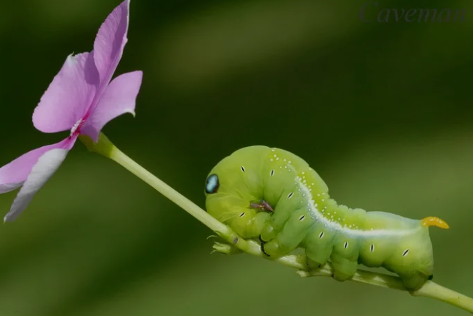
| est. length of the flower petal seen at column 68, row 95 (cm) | 2.0 |
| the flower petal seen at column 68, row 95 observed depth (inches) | 8.5 |
